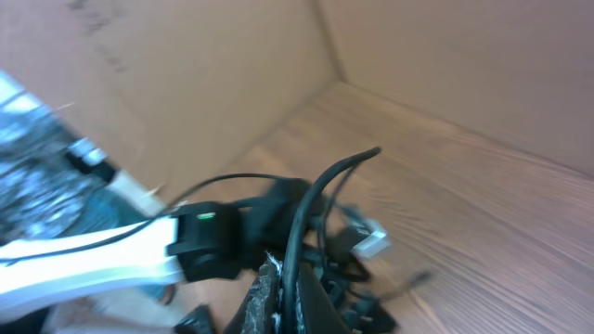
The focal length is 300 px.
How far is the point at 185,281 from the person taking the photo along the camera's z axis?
12.91 inches

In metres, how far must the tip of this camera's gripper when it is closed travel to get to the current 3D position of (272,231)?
0.24

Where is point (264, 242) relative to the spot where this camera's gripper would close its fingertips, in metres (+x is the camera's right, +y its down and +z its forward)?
(-0.033, 0.050, 0.237)

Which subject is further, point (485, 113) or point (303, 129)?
point (303, 129)

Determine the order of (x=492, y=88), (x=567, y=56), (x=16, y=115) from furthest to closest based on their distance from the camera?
1. (x=16, y=115)
2. (x=492, y=88)
3. (x=567, y=56)

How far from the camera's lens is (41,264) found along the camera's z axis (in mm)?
302

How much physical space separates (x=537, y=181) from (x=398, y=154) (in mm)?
287

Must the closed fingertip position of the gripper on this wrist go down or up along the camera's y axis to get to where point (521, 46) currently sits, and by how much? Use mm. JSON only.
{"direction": "up", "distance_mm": 232}

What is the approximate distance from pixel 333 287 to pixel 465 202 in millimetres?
393

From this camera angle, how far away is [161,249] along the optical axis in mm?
313

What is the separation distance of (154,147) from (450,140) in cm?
82.5

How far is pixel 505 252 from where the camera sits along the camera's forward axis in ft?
1.70

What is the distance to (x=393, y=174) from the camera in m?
0.73

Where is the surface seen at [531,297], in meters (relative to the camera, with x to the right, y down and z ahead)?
(0.368, 0.205, 0.463)

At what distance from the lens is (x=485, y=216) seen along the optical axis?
22.52 inches

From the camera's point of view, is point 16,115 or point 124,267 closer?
point 124,267

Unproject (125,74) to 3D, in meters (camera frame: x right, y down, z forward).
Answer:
(-0.445, -0.240, 0.789)

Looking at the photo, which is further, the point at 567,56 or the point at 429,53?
the point at 429,53

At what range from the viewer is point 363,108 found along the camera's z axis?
95.3 cm

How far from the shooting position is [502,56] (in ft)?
1.74

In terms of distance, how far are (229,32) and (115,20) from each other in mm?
289

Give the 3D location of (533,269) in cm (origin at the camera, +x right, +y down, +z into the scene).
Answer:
(38.9, 16.9, 48.5)

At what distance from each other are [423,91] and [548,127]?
11.31 inches

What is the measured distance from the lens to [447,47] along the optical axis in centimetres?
61.8

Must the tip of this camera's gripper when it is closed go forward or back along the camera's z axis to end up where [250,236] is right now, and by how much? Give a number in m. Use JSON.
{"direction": "forward", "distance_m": 0.244}

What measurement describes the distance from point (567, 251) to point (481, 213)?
13.4cm

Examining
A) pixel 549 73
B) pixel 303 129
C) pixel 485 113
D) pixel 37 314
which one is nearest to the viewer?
pixel 37 314
